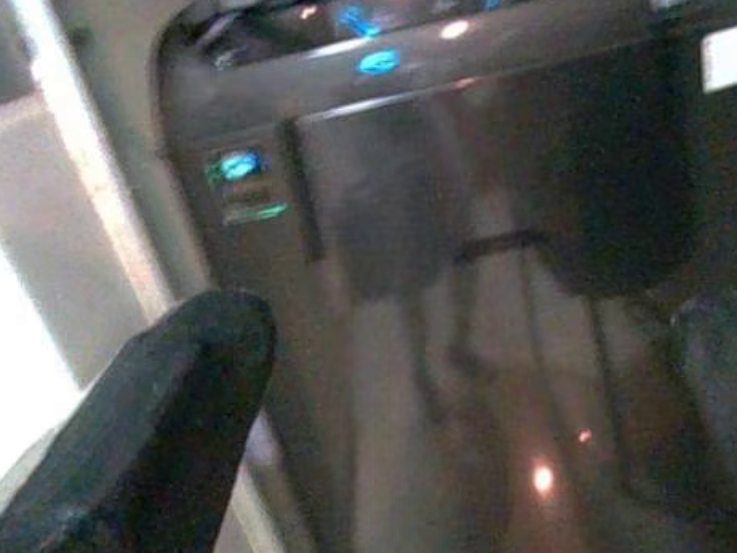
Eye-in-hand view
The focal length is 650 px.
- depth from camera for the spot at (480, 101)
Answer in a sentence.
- From the viewpoint of this photo, the spot at (480, 101) is 0.494 m away.
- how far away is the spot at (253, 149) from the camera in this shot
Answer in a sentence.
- The photo places the spot at (253, 149) at a depth of 0.496 m.
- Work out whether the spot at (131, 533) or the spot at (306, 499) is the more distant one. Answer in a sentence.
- Looking at the spot at (131, 533) and the spot at (306, 499), the one further back is the spot at (306, 499).
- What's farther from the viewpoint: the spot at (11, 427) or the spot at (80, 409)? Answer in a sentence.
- Between the spot at (11, 427) and the spot at (80, 409), the greater distance from the camera belongs to the spot at (11, 427).
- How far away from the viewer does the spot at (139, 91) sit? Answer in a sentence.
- The distance from the camera to the spot at (139, 91) is 0.524 m.
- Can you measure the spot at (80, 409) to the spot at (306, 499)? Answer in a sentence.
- The actual distance between the spot at (80, 409) and the spot at (306, 499) is close to 0.619 m.
